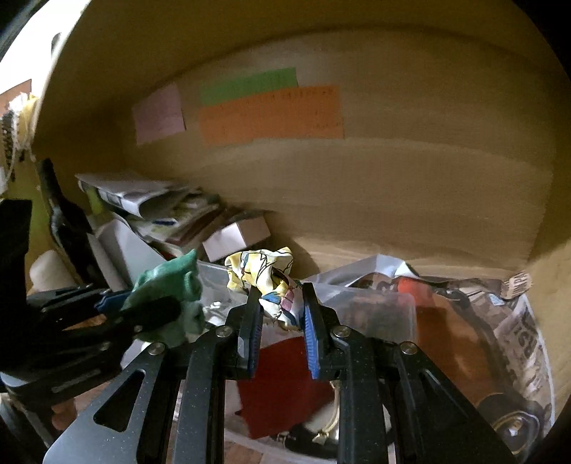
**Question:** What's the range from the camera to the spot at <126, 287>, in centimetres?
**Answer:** That's 27.1 centimetres.

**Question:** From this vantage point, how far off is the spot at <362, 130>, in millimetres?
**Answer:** Estimated at 210 millimetres.

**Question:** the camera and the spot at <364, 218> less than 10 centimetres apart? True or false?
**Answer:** false

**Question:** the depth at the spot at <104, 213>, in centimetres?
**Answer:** It's about 26.6 centimetres away.

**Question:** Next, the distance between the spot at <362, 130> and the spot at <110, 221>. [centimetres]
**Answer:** They're about 35.8 centimetres apart.

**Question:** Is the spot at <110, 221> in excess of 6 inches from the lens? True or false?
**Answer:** true

